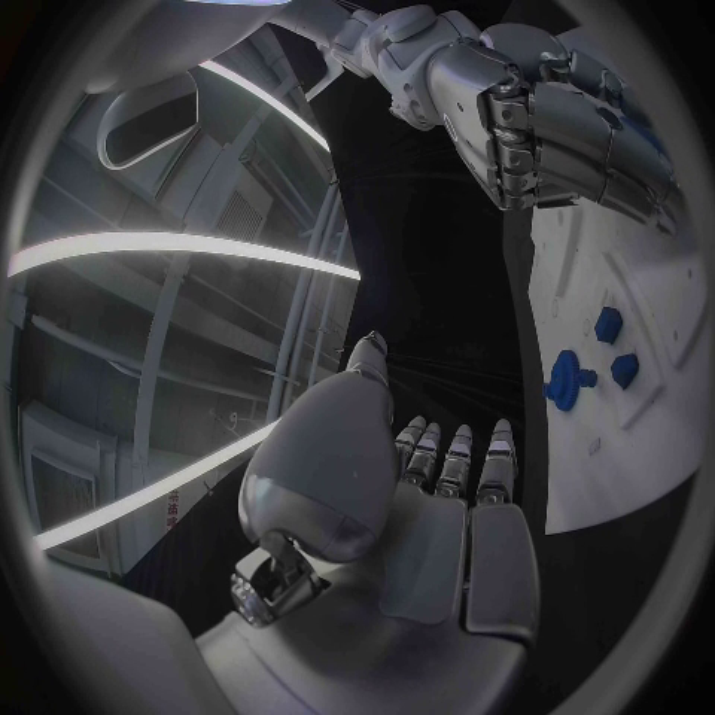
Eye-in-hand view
Question: Compute the depth of the surface at 444,405 in camera coordinates. I need it in metres.
Answer: Roughly 0.96 m.

Question: depth of the surface at 213,209
I need it in metres.
Answer: Roughly 1.73 m.

Question: What's the range from the camera to the surface at 364,192? I need it in metres.
Answer: Roughly 1.44 m.

Question: I need the actual distance from the surface at 364,192 to the surface at 368,197, not the on-screen one. I need it in metres.
Answer: Roughly 0.05 m.

Question: Tell me the distance from the viewpoint to the surface at 368,197. I need it in metres.
Answer: Roughly 1.44 m.

Question: Give the depth of the surface at 432,173 relative to the camera. I need it in metres.
Answer: Roughly 1.03 m.

